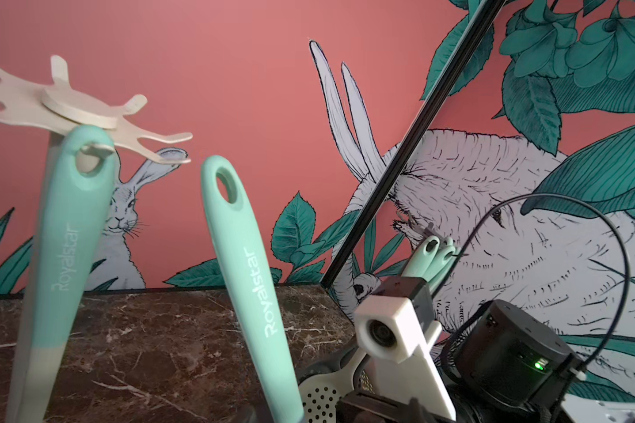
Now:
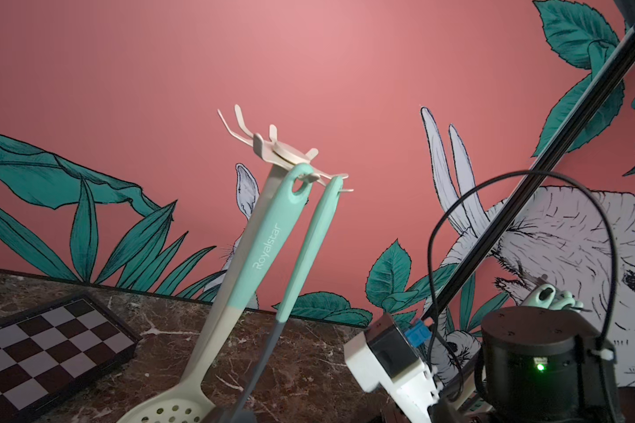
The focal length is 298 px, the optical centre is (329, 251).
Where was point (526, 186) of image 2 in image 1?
[416, 130]
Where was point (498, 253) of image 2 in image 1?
[394, 197]
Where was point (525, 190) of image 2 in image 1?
[415, 133]
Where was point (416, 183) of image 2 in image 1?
[312, 130]
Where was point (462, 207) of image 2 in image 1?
[360, 153]
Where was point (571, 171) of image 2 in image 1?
[452, 114]
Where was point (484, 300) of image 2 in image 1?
[384, 241]
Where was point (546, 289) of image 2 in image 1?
[432, 241]
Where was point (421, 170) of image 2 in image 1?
[316, 115]
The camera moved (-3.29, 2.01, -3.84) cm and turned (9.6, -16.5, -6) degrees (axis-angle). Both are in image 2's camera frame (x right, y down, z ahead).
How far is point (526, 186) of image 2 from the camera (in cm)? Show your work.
In image 1: (416, 130)
Lens distortion: small, but non-square pixels can throw off triangulation
Estimated depth ≈ 85.4 cm
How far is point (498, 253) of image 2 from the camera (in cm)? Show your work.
In image 1: (394, 197)
Lens distortion: small
With the camera's turn undone = (394, 197) rotated by (-9.6, 16.5, 6) degrees = (494, 257)
Parallax in x = 494 - 498 = -4 px, too small to triangulate
Estimated depth ≈ 90.0 cm
